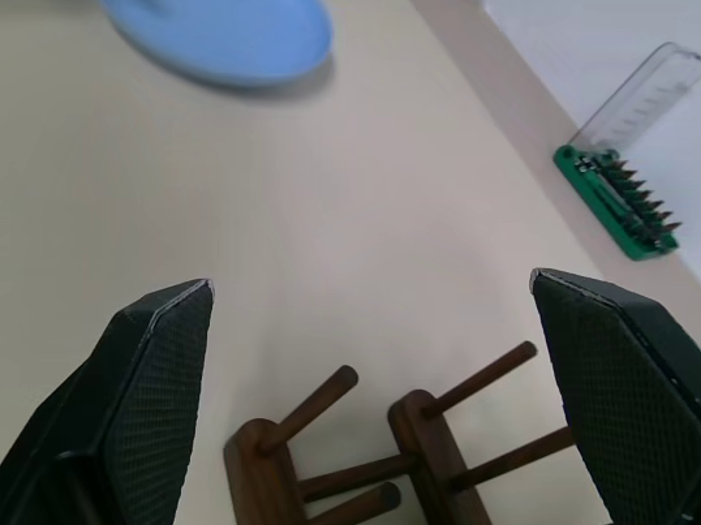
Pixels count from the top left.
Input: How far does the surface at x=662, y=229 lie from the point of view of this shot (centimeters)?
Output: Close to 58.0 cm.
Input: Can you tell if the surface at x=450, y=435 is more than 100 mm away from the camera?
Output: yes
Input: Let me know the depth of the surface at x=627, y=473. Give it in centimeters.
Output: 7.4 cm.
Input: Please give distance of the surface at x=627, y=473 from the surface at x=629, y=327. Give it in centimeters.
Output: The distance is about 2.1 cm.
